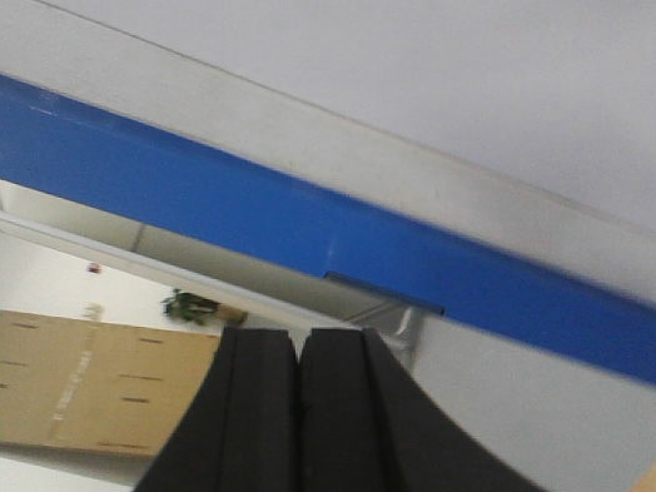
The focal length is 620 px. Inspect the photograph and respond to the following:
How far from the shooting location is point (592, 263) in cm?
31.5

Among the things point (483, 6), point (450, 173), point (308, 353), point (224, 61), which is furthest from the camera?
point (450, 173)

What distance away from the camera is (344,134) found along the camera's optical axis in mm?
265

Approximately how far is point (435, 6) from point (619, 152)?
106mm

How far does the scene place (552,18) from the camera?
0.220 meters

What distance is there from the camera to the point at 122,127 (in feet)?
0.840

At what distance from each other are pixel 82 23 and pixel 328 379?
19.7 centimetres

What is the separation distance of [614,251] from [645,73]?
4.16 inches

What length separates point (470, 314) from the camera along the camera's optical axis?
0.332m

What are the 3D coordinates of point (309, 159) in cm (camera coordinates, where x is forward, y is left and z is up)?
(27.0, 0.8, 3.8)

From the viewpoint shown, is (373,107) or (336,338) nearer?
(336,338)

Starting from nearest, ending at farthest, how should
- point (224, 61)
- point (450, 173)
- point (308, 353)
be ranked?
point (308, 353)
point (224, 61)
point (450, 173)

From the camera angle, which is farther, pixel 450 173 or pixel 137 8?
pixel 450 173

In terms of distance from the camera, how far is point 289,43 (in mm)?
235

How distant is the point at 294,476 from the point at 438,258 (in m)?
0.237

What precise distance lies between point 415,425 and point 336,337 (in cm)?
3.0

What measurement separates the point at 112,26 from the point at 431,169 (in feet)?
0.477

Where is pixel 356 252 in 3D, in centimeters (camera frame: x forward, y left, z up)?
(30.2, -1.3, -0.3)

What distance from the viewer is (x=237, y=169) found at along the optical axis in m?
0.270

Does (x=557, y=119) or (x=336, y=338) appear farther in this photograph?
(x=557, y=119)

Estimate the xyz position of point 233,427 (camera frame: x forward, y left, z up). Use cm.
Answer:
(8.6, 1.3, -2.5)

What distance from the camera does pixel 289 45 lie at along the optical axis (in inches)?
9.29

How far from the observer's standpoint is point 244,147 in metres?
0.265
